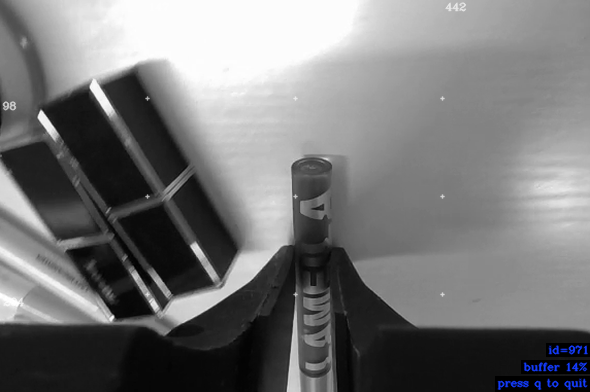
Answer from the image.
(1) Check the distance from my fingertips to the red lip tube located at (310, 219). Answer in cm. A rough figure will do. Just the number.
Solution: 2
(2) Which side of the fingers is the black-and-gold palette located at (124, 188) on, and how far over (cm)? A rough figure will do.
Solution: 6 to the left
